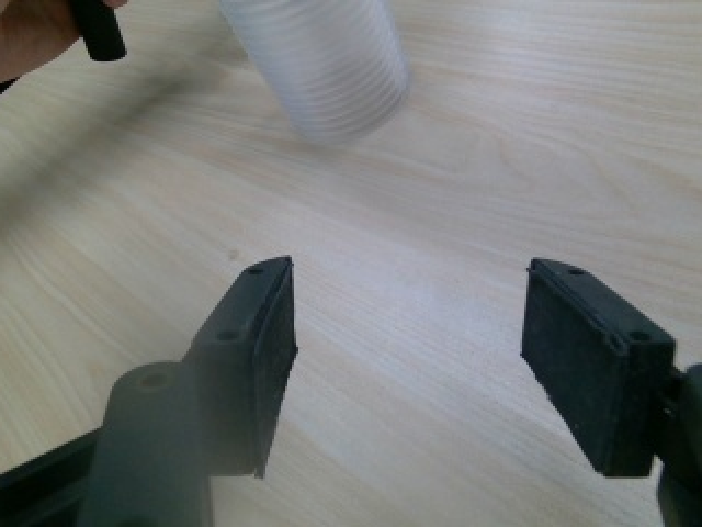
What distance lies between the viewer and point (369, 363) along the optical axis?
0.568 ft

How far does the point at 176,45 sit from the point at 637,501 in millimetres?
412

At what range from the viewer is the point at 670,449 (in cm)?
6.9

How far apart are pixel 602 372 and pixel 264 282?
0.06 metres

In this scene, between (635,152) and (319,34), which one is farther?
(319,34)

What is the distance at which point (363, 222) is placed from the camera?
210mm

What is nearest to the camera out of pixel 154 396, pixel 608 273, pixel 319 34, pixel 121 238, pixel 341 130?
pixel 154 396

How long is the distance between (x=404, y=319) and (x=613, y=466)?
106 millimetres

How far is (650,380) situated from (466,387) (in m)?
0.09

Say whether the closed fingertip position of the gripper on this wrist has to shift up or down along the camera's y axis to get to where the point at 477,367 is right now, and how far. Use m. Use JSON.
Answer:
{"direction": "down", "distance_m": 0.028}

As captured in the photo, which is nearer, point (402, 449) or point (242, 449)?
point (242, 449)

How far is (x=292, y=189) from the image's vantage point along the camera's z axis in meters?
0.24

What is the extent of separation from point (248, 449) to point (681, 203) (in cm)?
16.5

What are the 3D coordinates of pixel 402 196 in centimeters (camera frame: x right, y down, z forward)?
(2.3, -3.0, 21.0)

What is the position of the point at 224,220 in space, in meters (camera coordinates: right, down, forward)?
(-0.064, -0.022, 0.246)

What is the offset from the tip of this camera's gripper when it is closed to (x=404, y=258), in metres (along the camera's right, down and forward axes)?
(0.009, -0.009, 0.080)

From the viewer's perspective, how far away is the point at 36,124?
15.76 inches

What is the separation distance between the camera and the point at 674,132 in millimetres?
176

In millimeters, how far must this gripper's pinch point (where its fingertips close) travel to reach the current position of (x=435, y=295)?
69

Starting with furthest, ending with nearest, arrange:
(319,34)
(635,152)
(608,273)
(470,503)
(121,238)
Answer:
(121,238), (319,34), (635,152), (608,273), (470,503)

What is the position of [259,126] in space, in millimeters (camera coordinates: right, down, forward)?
(-53, -80, 279)

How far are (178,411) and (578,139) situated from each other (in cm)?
18.7

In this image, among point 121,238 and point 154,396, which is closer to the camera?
point 154,396

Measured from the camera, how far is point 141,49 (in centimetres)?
40.3

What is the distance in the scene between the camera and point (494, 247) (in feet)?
0.59

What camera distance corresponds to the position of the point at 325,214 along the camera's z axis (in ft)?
0.73

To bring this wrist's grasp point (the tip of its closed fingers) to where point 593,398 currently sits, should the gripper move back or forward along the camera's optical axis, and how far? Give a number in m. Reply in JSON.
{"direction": "back", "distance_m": 0.035}
